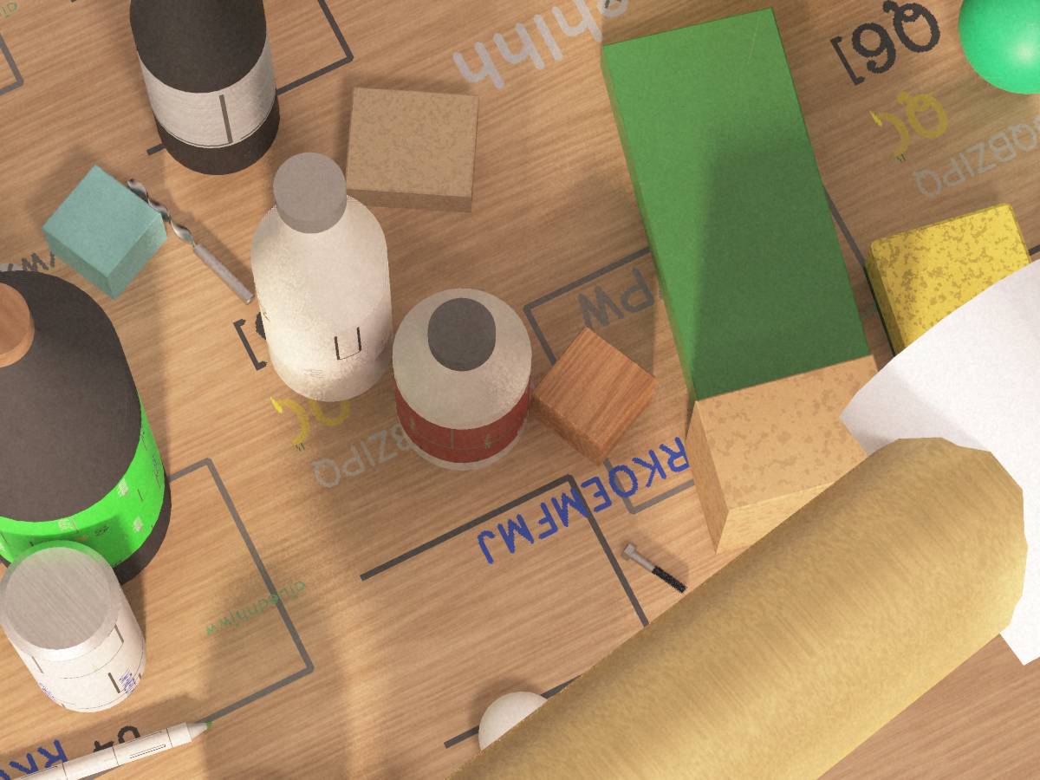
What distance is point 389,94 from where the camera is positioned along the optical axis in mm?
1681

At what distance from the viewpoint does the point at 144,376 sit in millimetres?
1669

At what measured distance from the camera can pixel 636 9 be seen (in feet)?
5.65

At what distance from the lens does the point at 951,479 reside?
1.21 metres

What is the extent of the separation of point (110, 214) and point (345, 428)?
0.15 m

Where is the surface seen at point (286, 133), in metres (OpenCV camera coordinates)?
(-0.113, -0.124, 1.702)

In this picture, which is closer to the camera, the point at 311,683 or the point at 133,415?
the point at 133,415

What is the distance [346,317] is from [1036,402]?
16.38 inches

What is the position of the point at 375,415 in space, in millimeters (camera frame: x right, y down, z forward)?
(-68, 12, 1665)

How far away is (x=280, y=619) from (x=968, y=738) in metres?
0.33

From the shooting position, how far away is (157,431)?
1.66m

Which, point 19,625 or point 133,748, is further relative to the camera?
point 133,748

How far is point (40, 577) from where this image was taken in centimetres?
150.6

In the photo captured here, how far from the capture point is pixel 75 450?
1415 millimetres

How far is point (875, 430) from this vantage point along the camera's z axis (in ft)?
4.08

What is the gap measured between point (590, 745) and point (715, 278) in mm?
531

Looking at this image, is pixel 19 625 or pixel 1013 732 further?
pixel 1013 732

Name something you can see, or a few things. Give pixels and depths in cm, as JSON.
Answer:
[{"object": "box", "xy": [732, 204], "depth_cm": 166.5}]
